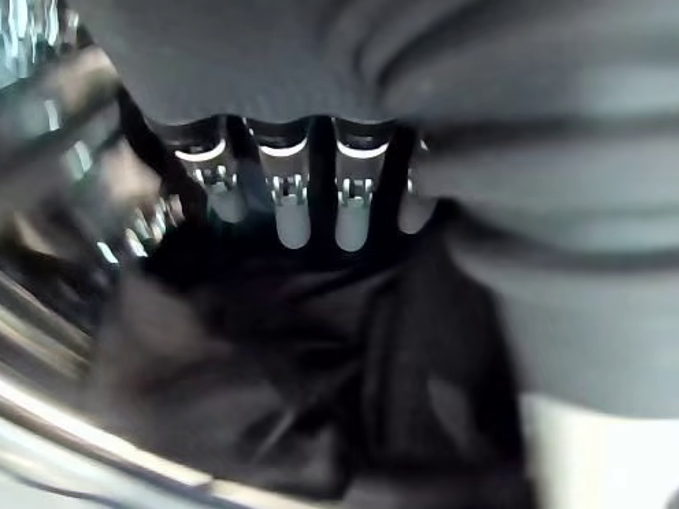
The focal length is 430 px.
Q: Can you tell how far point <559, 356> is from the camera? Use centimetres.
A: Point <559, 356> sits about 6.0 centimetres away.
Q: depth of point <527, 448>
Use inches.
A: It's 4.3 inches away.
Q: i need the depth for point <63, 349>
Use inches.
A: Around 4.8 inches.
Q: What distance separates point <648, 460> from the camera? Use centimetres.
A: It's 6.4 centimetres away.
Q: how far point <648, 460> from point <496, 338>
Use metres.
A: My estimate is 0.061 metres.
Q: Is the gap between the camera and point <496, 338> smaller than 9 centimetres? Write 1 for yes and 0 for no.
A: 0
